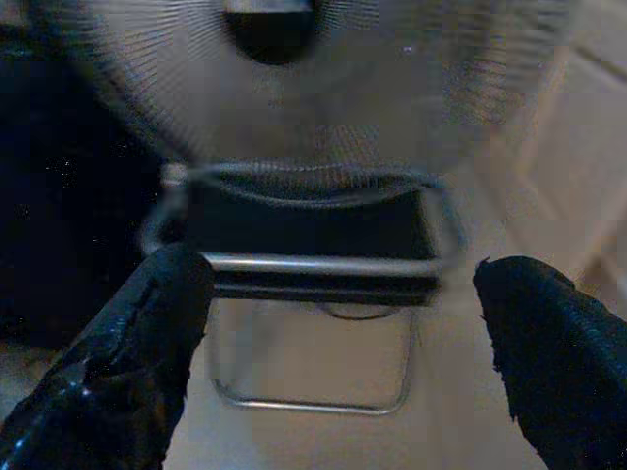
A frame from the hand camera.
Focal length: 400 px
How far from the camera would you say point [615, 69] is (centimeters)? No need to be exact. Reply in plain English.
Roughly 70 cm from the viewpoint.

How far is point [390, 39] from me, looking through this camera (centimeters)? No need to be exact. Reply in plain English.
Depth: 31 cm.

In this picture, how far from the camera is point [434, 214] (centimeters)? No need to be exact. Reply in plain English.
Depth: 50 cm.

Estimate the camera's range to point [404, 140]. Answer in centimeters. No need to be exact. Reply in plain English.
Somewhere near 38 cm.

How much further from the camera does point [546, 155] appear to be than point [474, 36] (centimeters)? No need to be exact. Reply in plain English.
My estimate is 59 cm.

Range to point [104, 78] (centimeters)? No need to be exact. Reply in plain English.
Roughly 36 cm from the viewpoint.

